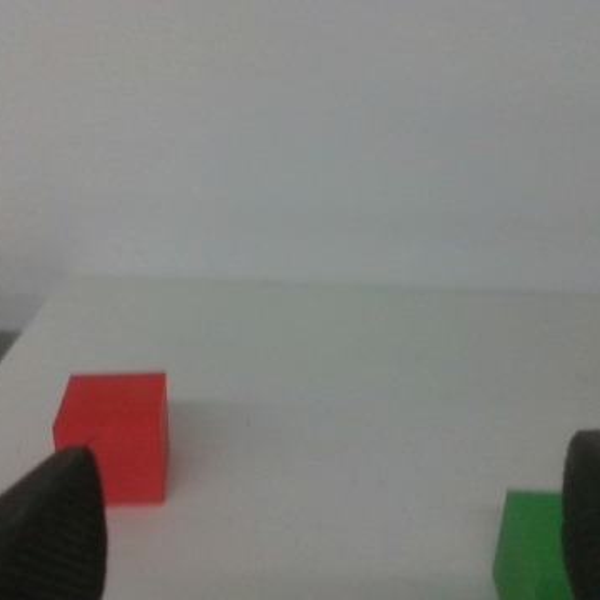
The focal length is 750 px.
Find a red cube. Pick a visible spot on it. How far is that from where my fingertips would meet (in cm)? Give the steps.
Where the fingertips would meet: pixel (340, 485), depth ≈ 11.9 cm
Red cube: pixel (117, 435), depth ≈ 37.2 cm
Ahead = object depth - fingertip depth = 37.2 - 11.9 = 25.3 cm
Right of the fingertips ≈ -10.2 cm
Down from the fingertips ≈ 3.6 cm
Total distance = √(ahead² + right² + down²) = √(25.3² + (-10.2)² + 3.6²) = 27.5 cm
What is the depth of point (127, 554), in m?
0.368
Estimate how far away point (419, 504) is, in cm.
40.6
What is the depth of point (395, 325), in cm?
59.0
